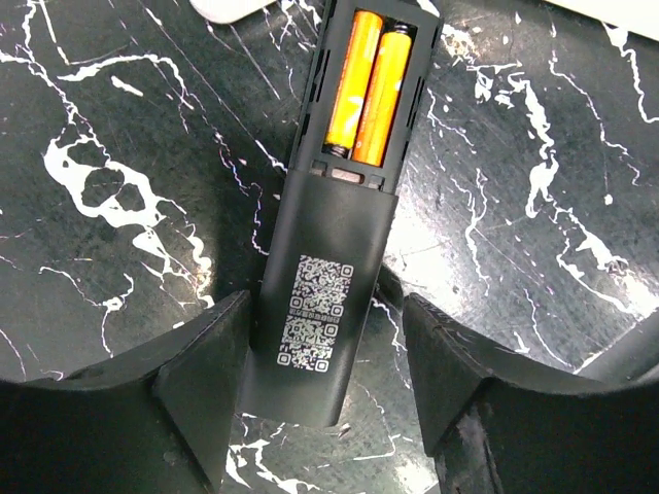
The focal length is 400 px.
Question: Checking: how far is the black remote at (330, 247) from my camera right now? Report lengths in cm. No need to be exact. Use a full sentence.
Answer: The distance from the camera to the black remote at (330, 247) is 13 cm.

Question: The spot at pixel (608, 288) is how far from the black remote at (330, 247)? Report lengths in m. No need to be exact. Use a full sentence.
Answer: The spot at pixel (608, 288) lies at a distance from the black remote at (330, 247) of about 0.12 m.

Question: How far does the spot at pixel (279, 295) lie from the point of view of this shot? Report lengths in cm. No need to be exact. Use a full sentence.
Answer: The camera sees the spot at pixel (279, 295) at a depth of 13 cm.

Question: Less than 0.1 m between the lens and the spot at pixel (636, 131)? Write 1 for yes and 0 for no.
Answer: 0

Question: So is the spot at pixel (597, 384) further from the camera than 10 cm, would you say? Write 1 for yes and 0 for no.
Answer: 0

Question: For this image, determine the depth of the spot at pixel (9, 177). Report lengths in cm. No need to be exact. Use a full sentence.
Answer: Seen from the camera, the spot at pixel (9, 177) lies at a depth of 14 cm.

